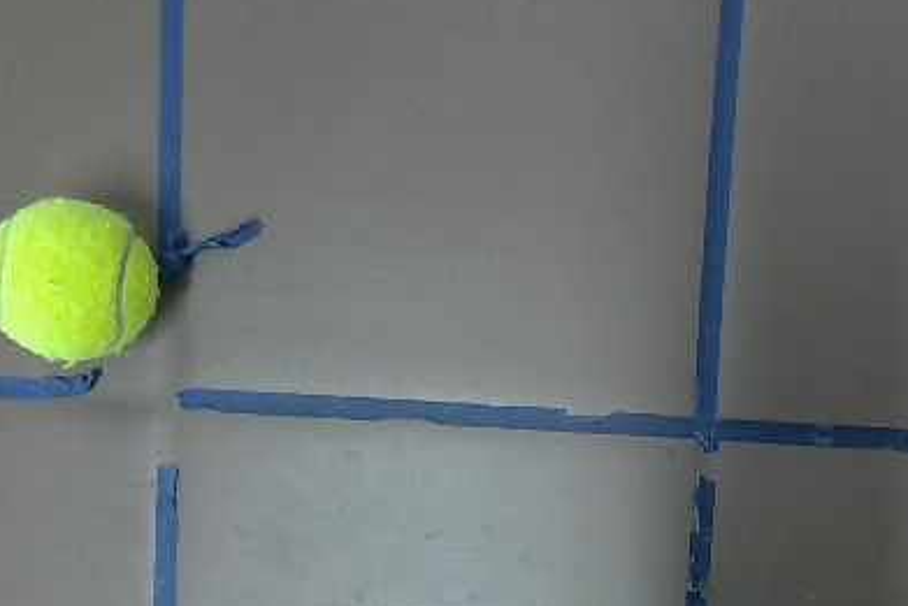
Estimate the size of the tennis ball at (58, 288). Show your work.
True span ≈ 6.4 cm
Opposite edges: (9, 338), (126, 221)
Span in pixels = √((126 − 9)² + (338 − 221)²) = 165 px
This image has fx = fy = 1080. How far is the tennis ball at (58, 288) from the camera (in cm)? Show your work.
Depth = focal length × true span / span in pixels = 1080 × 6.4 / 165 = 41.9 cm
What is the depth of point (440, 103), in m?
0.463
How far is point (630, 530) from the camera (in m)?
0.482
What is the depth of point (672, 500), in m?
0.480
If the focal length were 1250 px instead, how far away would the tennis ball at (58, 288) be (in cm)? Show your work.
Depth = focal length × true span / span in pixels = 1250 × 6.4 / 165 = 48.5 cm
